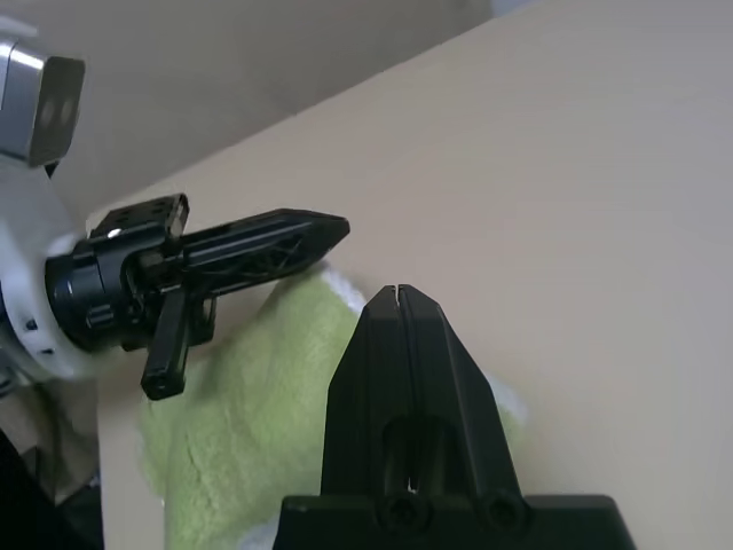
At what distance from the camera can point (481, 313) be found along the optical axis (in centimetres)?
25.1

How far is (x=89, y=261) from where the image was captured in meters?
0.19

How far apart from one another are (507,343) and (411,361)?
153 mm

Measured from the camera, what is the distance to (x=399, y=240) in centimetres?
33.3

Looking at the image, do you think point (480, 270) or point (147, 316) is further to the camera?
point (480, 270)

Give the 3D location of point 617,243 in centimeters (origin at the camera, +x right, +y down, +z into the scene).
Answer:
(15.2, -1.9, 26.3)

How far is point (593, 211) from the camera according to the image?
292mm

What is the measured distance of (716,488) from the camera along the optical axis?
0.510 ft

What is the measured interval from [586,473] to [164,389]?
0.16m

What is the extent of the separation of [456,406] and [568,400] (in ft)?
0.45

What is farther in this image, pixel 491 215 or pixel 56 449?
pixel 56 449

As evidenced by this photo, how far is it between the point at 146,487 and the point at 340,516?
0.22 metres

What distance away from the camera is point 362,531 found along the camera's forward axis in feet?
0.20

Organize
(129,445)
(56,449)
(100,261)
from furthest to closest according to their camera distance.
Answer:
(56,449) → (129,445) → (100,261)

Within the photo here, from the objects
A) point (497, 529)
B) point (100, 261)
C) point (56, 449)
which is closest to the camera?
point (497, 529)

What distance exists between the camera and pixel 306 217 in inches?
8.18

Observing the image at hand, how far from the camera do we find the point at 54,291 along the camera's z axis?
0.18m

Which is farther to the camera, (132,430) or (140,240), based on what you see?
(132,430)

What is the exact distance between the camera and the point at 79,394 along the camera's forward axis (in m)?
1.00

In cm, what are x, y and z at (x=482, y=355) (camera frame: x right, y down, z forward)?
(6.2, 4.0, 22.5)

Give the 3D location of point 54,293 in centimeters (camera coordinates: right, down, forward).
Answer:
(-12.5, 0.8, 18.3)

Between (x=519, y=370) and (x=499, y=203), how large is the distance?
15.8 cm
